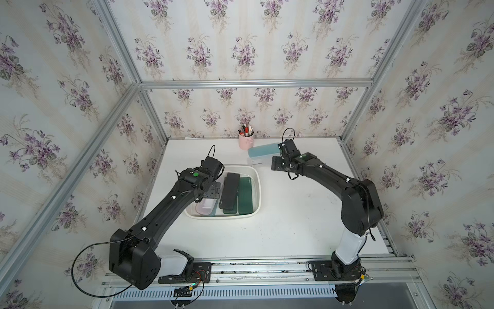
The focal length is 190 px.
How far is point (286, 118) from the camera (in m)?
1.18
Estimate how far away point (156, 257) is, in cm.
42.3
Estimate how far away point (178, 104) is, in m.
1.07
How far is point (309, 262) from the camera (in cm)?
77.9
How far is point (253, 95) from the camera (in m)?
1.05
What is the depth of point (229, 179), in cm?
99.4
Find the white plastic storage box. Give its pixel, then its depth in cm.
(240, 188), 97.4 cm
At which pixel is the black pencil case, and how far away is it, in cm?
(229, 192), 92.8 cm
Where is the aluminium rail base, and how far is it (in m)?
(232, 279), 0.734 m
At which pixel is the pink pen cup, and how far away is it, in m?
(245, 143), 1.116 m
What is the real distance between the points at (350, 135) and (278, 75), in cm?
63.6
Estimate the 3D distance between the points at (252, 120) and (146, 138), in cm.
62.2
